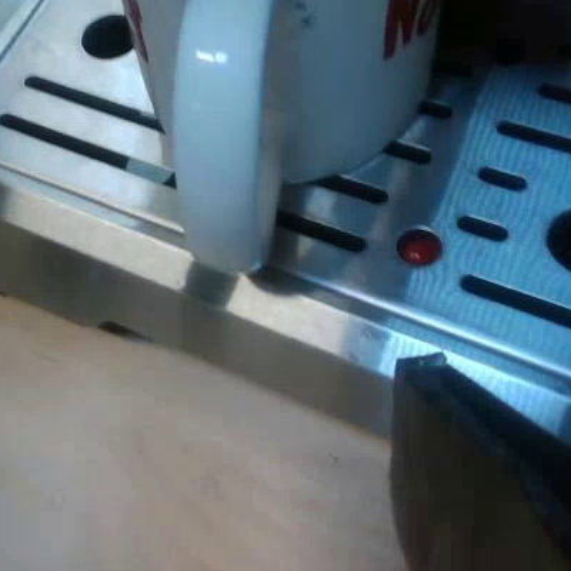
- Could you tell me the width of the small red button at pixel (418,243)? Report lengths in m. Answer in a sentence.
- The breadth of the small red button at pixel (418,243) is about 0.010 m.
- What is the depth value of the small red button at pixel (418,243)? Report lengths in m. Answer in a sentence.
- Looking through the camera, the small red button at pixel (418,243) is about 0.223 m away.
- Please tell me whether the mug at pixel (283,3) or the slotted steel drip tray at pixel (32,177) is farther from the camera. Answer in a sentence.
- Given the mug at pixel (283,3) and the slotted steel drip tray at pixel (32,177), the farther one from the lens is the slotted steel drip tray.
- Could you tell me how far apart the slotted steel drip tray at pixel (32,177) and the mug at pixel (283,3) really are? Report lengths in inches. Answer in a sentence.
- As the crow flies, the slotted steel drip tray at pixel (32,177) to the mug at pixel (283,3) is 4.2 in.
